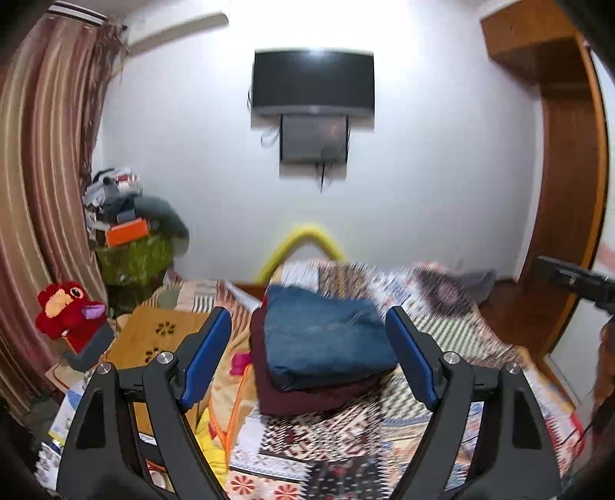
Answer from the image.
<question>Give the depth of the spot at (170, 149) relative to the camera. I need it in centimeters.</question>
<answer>128.6cm</answer>
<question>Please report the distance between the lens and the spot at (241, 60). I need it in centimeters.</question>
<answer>107.7cm</answer>
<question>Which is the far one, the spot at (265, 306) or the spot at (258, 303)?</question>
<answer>The spot at (258, 303)</answer>
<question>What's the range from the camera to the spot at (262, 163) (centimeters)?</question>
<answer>135.9cm</answer>
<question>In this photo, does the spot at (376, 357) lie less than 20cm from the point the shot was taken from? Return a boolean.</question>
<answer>False</answer>
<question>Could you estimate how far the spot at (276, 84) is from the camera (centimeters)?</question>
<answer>111.0cm</answer>
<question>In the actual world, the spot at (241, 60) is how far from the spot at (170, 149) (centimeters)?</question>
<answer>74.4cm</answer>
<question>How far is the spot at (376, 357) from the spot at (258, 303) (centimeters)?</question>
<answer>71.7cm</answer>
